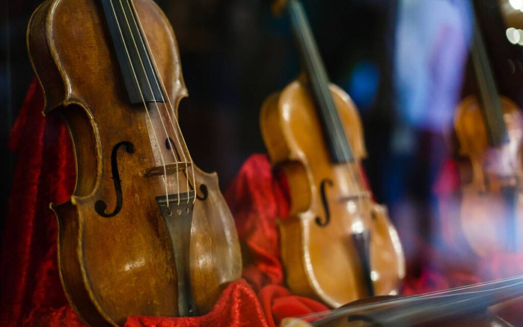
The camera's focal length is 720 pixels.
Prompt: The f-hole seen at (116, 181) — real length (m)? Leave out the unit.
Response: 0.072

